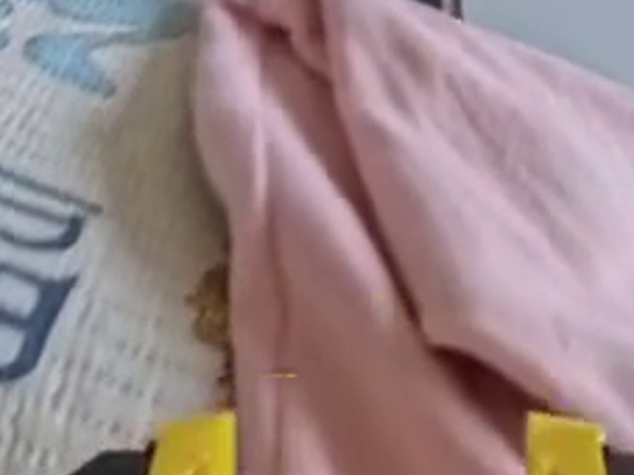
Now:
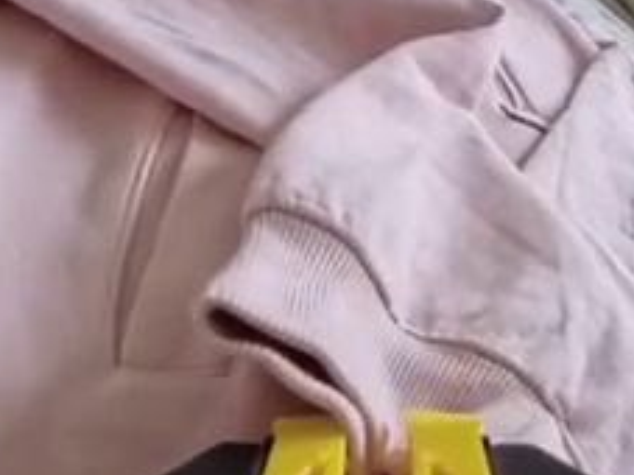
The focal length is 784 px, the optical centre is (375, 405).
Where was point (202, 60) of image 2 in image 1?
[512, 123]
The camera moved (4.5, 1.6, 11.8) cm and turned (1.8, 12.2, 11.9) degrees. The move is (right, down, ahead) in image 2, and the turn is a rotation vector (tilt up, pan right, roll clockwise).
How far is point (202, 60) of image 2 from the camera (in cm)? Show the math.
Same point in image 1: (512, 123)
Lens distortion: too large to triangulate
Estimated depth: about 44.7 cm
